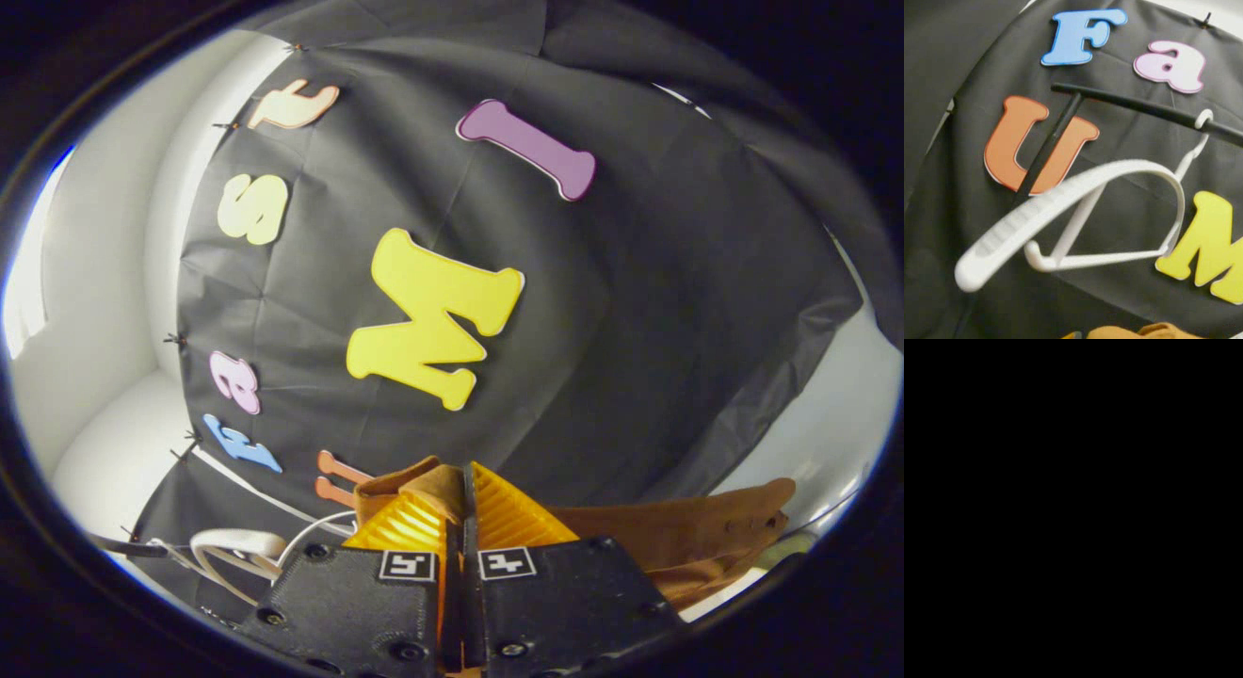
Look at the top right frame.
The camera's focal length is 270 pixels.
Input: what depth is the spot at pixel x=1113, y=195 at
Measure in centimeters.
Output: ~67.1 cm
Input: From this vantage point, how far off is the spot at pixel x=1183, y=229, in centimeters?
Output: ~62.8 cm
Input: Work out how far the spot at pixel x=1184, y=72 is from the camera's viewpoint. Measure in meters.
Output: ~0.739 m
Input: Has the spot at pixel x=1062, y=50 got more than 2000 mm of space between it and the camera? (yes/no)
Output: no
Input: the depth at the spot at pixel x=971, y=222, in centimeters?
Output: ~73.3 cm
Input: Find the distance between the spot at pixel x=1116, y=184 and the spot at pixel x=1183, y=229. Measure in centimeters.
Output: ~22.1 cm
